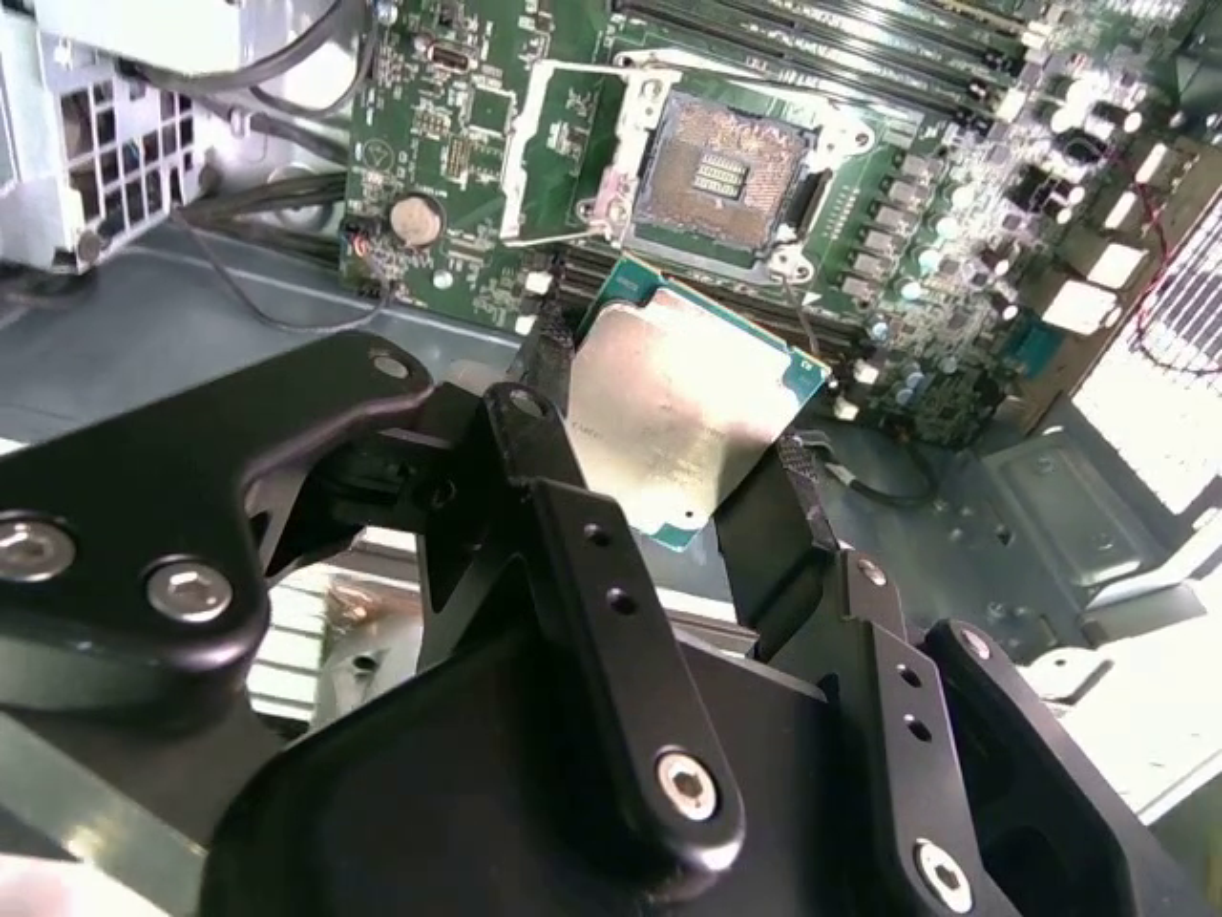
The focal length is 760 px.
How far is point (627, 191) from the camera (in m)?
0.299
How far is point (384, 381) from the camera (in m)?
0.105
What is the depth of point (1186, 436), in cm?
25.3
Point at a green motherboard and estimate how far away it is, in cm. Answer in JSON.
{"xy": [867, 172], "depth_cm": 29.6}
